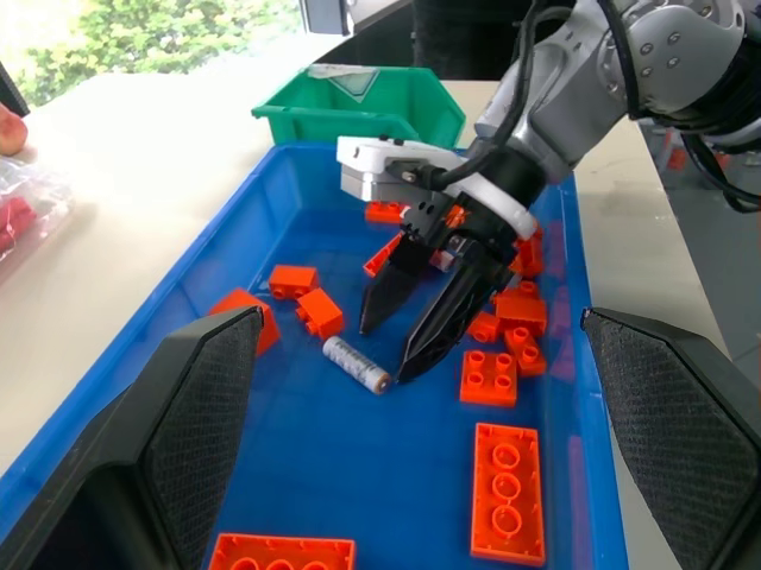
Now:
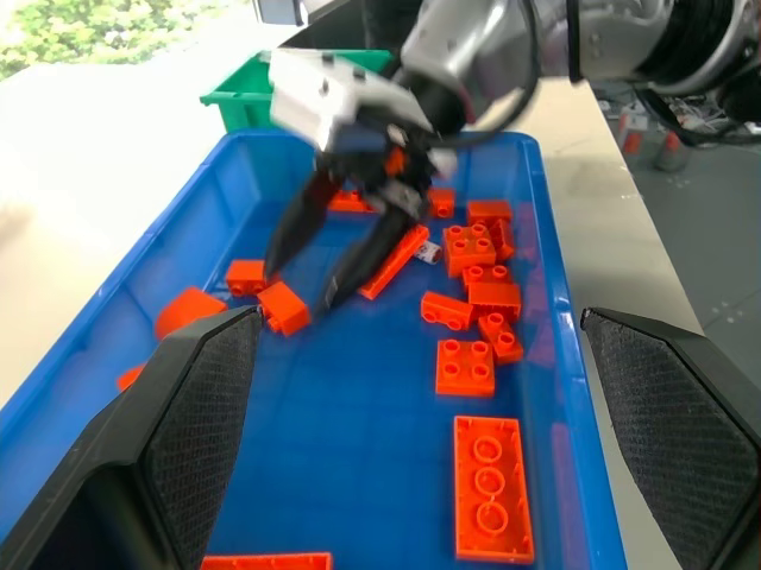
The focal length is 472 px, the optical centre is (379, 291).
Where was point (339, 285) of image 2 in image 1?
[371, 296]
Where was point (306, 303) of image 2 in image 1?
[341, 309]
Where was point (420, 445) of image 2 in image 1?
[442, 448]
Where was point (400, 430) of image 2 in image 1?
[424, 433]
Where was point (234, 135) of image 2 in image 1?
[282, 147]
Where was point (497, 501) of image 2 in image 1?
[513, 505]
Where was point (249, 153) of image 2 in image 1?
[294, 164]
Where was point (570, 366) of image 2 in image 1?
[588, 381]
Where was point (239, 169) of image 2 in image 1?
[284, 178]
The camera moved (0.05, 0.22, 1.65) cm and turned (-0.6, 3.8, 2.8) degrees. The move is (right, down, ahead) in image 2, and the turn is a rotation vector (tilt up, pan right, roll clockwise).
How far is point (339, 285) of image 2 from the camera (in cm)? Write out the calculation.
In image 1: (371, 296)
Lens distortion: small
Without the rotation = (371, 296) rotated by (0.6, -3.8, -2.8) degrees = (340, 292)
Shift in y = 292 − 285 = 7 px, too small to triangulate
Estimated depth ≈ 26.1 cm
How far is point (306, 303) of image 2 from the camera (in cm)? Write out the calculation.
In image 1: (341, 309)
Lens distortion: small
Without the rotation = (341, 309) rotated by (0.6, -3.8, -2.8) degrees = (310, 307)
Shift in x = 310 − 306 = 4 px, too small to triangulate
Estimated depth ≈ 29.3 cm
